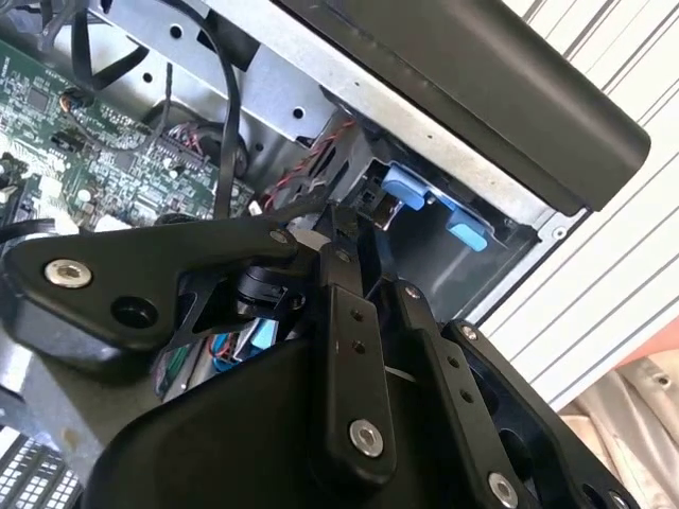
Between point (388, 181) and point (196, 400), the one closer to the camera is point (196, 400).
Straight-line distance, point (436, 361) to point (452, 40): 4 inches.
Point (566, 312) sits 15 inches from the camera.
